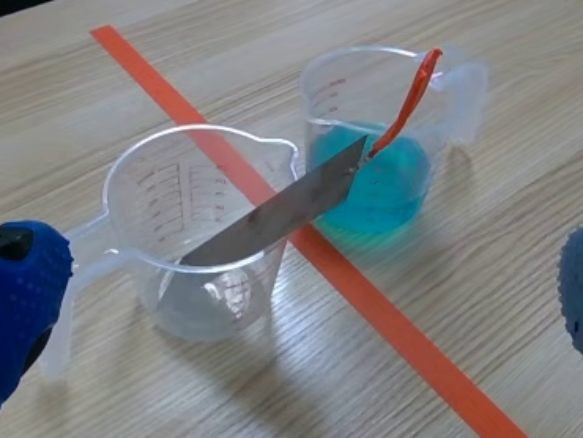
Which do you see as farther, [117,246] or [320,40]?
[320,40]

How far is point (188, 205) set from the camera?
0.357 m

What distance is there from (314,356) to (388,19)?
0.349 meters

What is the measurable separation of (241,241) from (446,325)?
0.472ft

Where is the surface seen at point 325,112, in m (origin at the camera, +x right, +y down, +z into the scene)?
(0.021, -0.068, 0.401)

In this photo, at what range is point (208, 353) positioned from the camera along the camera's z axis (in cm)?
33.6

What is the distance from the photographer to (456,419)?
1.054ft

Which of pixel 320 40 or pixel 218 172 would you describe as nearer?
pixel 218 172

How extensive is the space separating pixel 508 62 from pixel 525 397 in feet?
1.015

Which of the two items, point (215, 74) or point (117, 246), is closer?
point (117, 246)

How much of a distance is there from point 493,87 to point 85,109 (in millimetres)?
323

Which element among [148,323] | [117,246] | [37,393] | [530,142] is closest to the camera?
[117,246]

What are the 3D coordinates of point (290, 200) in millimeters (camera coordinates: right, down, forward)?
(-1, -8, 282)

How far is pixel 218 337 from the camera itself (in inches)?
13.46

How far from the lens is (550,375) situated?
342 millimetres

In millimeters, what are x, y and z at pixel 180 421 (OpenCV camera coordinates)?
(-56, 102, 310)

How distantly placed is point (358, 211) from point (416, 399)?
4.48 inches

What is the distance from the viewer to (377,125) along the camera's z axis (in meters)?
0.405

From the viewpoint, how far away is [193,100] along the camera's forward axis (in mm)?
476

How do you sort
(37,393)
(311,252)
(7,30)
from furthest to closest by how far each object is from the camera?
(7,30) > (311,252) > (37,393)

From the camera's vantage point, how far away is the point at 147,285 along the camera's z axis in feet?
0.984

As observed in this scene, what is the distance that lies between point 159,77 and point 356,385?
0.961 feet

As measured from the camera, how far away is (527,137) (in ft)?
1.538
